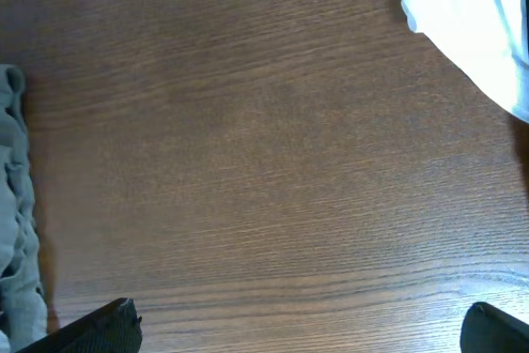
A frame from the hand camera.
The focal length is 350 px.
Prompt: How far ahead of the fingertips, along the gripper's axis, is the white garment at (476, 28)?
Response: 0.180 m ahead.

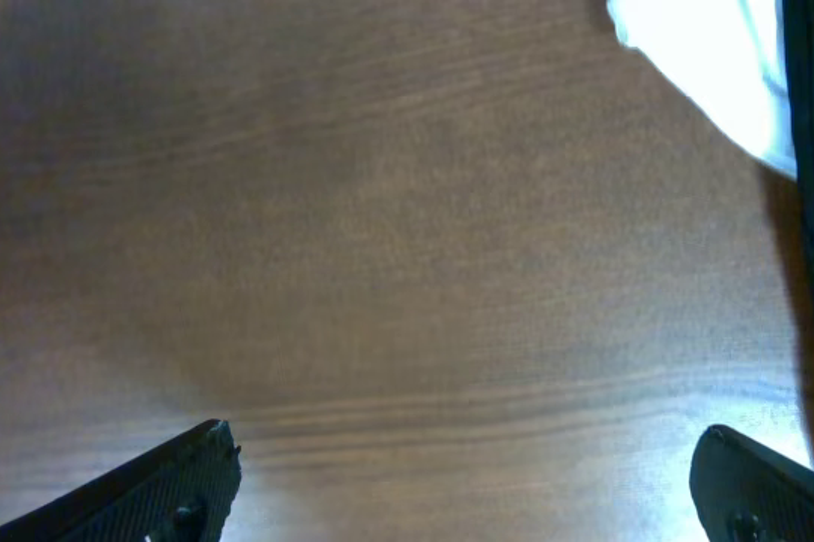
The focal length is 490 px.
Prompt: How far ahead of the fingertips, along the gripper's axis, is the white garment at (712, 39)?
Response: 0.181 m ahead.

